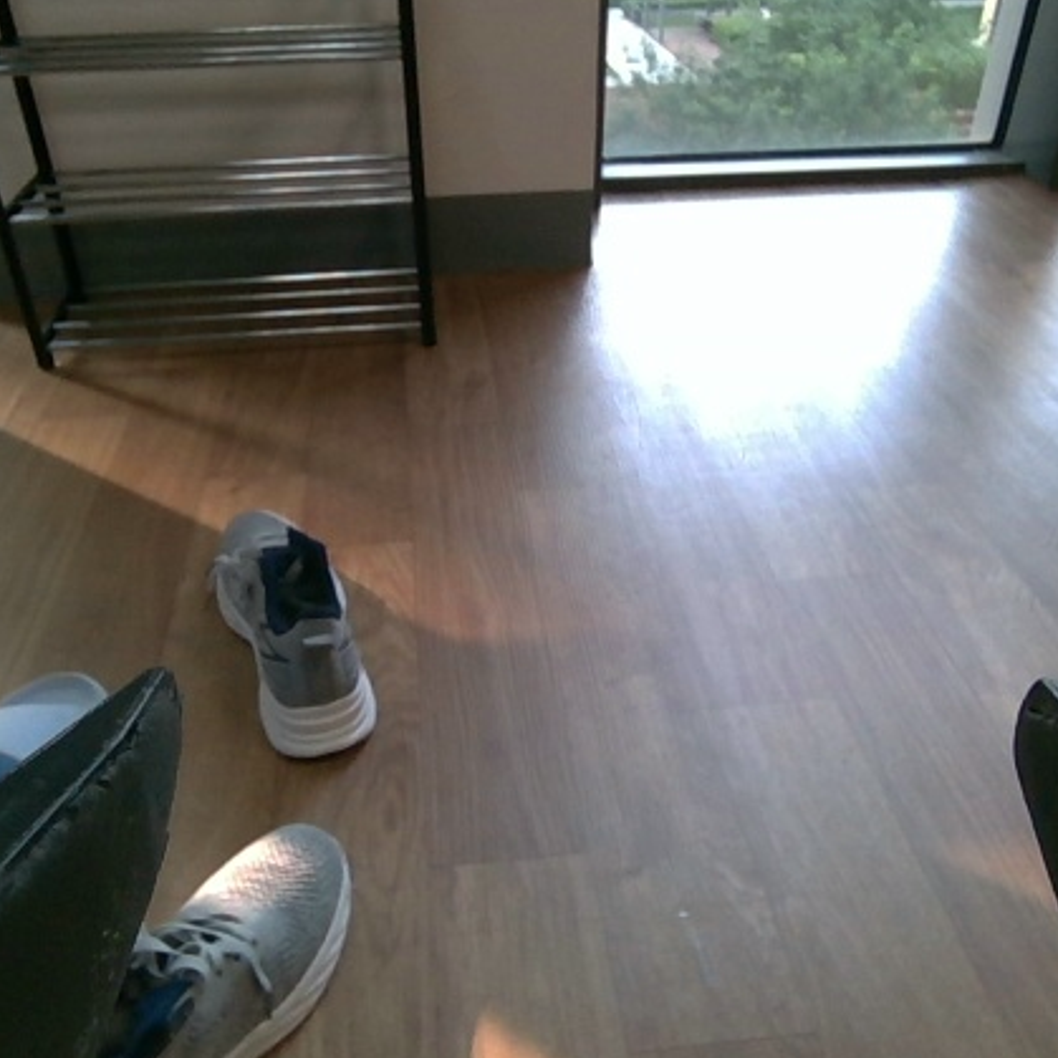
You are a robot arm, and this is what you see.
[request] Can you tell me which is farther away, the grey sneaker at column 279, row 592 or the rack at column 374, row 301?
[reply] rack
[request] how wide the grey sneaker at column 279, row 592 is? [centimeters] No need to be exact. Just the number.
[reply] 7
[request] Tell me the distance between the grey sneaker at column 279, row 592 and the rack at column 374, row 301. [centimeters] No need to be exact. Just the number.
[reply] 80
